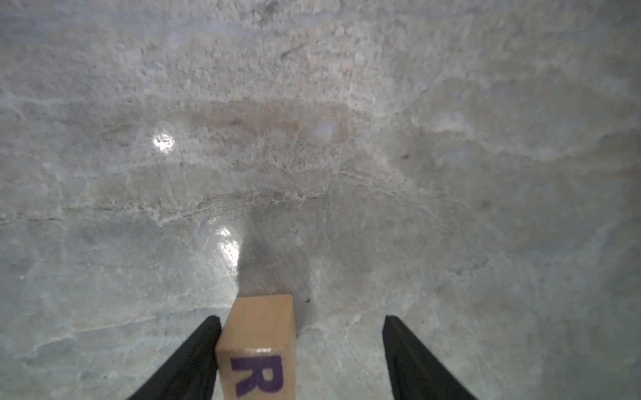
how far sideways is the block from the tool tip
Round it. Tell me briefly.
Best guess: 2 cm to the left.
